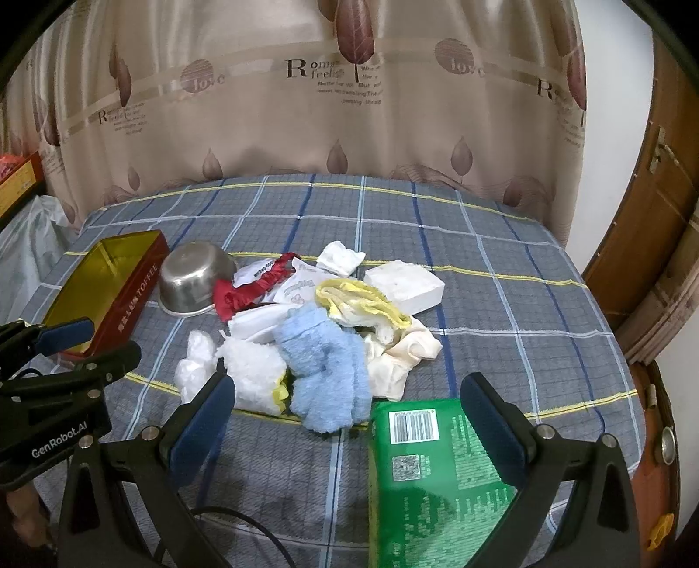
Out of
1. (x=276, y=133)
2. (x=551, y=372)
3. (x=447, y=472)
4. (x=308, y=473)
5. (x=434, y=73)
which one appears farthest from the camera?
(x=276, y=133)

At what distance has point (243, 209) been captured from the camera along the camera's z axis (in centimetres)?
46.6

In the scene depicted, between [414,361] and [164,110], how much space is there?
0.675 meters

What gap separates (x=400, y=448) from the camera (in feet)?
0.480

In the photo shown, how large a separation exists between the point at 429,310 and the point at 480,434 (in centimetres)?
23.5

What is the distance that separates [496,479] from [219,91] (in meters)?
0.691

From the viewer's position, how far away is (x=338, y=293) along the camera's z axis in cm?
24.3

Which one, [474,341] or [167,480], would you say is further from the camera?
[474,341]

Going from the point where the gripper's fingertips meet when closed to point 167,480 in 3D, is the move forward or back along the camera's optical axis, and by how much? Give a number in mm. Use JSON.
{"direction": "back", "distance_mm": 83}

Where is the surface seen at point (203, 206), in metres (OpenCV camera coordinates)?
(-0.295, -0.184, 0.472)

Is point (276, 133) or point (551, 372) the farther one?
point (276, 133)

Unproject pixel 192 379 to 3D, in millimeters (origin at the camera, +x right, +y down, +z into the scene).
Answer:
(-135, 72, 199)

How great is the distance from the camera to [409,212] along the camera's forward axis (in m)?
0.467

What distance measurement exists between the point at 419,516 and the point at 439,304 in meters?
0.247

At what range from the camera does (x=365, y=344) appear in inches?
9.47

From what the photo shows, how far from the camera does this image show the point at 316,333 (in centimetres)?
20.5

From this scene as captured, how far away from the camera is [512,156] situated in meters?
0.456

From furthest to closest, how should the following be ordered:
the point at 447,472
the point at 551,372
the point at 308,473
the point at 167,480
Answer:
the point at 551,372, the point at 308,473, the point at 447,472, the point at 167,480

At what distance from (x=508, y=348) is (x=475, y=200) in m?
0.386

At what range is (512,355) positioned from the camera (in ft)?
0.868

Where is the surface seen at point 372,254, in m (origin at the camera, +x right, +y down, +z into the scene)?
(0.036, -0.061, 0.380)

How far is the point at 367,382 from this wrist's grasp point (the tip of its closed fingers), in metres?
0.091

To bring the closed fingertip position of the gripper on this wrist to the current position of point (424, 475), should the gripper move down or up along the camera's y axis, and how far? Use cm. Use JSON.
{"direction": "down", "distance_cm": 7.1}

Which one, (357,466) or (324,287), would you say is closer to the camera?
(357,466)

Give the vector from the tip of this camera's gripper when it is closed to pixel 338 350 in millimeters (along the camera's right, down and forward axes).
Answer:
(-8, 5, 76)

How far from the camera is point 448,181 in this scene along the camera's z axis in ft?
1.747

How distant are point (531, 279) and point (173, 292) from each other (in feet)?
1.694
